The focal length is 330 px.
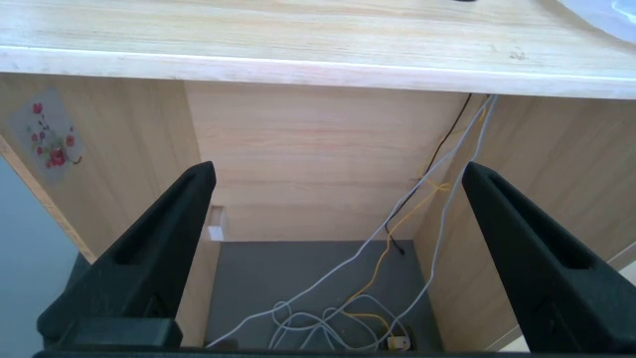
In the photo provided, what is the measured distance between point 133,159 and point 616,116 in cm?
76.4

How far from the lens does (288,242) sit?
4.050ft

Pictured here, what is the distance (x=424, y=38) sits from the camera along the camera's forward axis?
10.84 inches

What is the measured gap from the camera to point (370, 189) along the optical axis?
1.069m

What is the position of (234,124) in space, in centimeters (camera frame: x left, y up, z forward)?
(21.1, 16.2, 84.7)

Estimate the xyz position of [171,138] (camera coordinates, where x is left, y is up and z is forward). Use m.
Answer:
(0.299, 0.103, 0.682)

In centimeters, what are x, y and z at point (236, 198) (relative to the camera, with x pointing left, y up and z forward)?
(25.5, -3.1, 104.9)

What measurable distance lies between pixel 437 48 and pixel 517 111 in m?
0.592

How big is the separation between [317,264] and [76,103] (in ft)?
3.070

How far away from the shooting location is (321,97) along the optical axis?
0.813 metres

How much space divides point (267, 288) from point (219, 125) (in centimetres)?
57.1

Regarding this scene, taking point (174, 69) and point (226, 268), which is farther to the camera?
point (226, 268)

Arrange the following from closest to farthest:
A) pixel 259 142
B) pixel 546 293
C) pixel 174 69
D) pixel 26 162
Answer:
pixel 546 293
pixel 174 69
pixel 26 162
pixel 259 142

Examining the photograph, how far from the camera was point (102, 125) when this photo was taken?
0.426m

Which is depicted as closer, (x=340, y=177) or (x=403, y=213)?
(x=340, y=177)

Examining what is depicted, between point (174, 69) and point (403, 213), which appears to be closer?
point (174, 69)

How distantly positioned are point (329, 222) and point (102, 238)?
0.817 meters

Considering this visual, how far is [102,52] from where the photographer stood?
21.3 centimetres

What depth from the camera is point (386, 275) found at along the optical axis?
1.185 metres

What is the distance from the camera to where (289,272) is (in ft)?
3.804

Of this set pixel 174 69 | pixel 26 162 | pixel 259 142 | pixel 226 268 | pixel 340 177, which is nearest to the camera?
pixel 174 69

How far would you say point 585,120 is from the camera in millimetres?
585

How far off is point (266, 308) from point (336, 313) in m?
0.226
